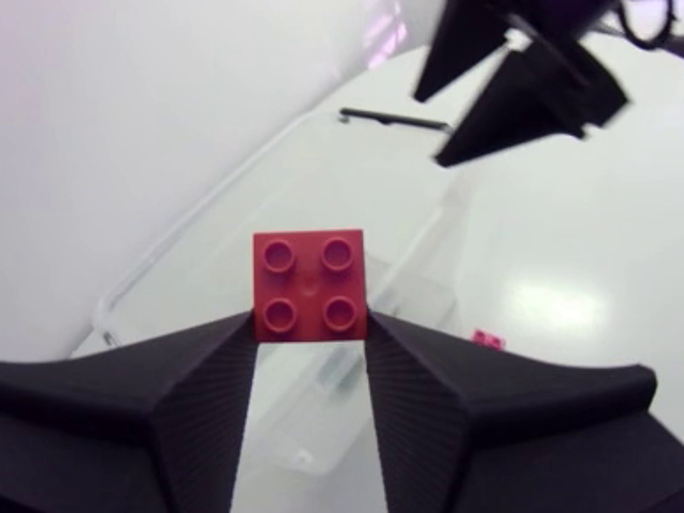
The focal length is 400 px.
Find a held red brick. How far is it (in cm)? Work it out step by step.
Position in the image: (311, 286)
Edges: (252, 288), (364, 284)
Span in the image = sqrt((364 - 252)**2 + (288 - 284)**2) = 112 px
Actual span ~ 2.9 cm
Distance = focal length * actual span / span in the image = 400 * 2.9 / 112 = 10.4 cm
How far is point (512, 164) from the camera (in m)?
0.493
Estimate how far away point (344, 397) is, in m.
0.344
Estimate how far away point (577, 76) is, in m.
0.136
